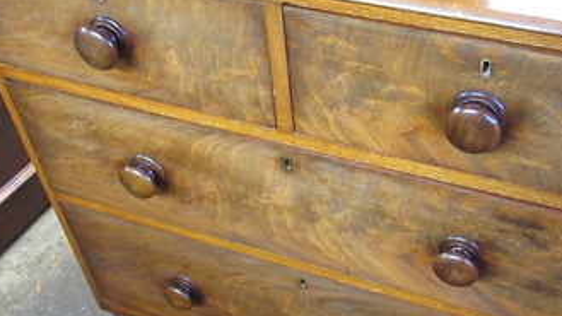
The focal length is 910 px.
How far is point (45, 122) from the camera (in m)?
1.30
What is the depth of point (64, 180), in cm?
138.4
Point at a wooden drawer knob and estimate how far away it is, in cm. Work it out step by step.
Pixel: (475, 122)
Opposite edges: (468, 152), (484, 91)
Span in pixels = √((484 − 468)² + (152 − 91)²) = 63 px
Physical span ≈ 6.8 cm
Distance = focal length × physical span / span in pixels = 910 × 6.8 / 63 = 98.2 cm
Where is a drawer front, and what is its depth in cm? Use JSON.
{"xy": [352, 217], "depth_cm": 118.1}
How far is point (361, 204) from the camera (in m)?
1.16
